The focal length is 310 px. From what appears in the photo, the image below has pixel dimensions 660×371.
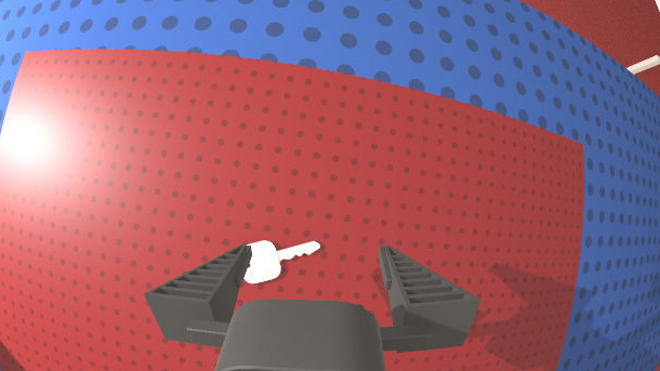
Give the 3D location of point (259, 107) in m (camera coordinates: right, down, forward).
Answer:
(-0.051, -0.056, 0.215)

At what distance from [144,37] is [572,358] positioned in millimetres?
551

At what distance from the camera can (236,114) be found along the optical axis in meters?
0.211

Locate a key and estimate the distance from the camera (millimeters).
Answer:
[272, 257], 205 millimeters

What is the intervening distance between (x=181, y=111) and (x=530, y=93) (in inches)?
12.56

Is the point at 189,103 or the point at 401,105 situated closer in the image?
the point at 189,103

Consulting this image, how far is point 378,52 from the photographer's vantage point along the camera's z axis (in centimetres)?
23.5

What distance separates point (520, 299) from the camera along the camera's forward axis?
24.1cm

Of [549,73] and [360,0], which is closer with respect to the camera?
[360,0]

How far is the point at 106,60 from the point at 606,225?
54.7cm

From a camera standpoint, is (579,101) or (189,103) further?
(579,101)

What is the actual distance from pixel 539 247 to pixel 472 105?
0.150 m

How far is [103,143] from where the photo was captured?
192 mm

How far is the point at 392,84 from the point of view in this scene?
0.234 meters

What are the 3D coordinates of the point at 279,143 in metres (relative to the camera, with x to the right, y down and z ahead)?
(-0.035, -0.029, 0.215)

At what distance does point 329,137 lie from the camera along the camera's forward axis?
22.2cm

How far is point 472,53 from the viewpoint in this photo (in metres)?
0.252

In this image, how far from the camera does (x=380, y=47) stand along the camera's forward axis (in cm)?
23.6
